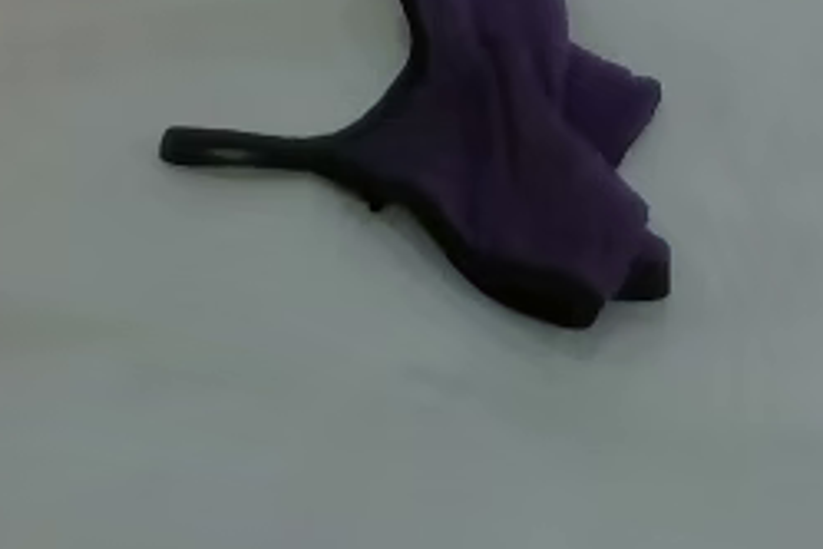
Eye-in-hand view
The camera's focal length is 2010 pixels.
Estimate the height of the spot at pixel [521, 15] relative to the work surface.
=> about 3.3 cm
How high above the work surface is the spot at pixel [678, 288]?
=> about 0.0 cm
